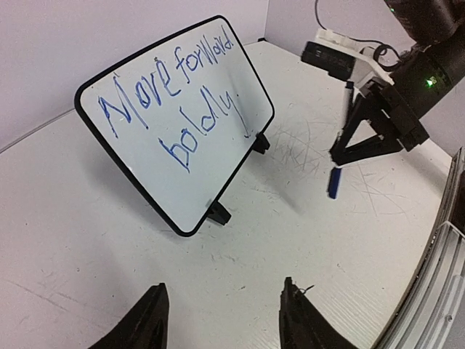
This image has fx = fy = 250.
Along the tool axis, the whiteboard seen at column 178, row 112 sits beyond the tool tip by 0.230 m.
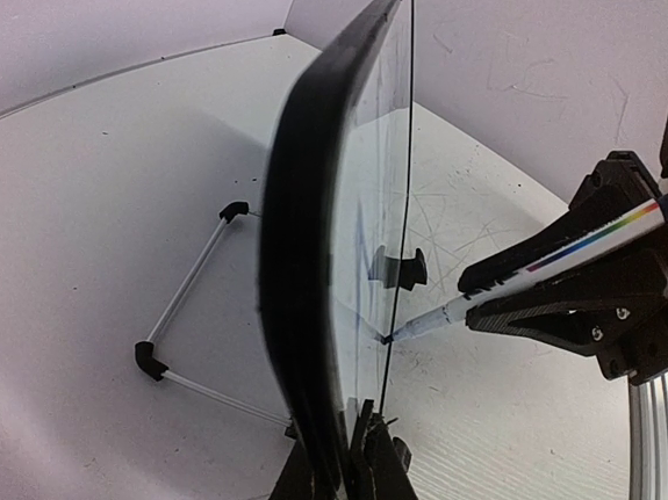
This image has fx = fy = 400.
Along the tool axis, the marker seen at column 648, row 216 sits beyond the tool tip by 0.045 m.
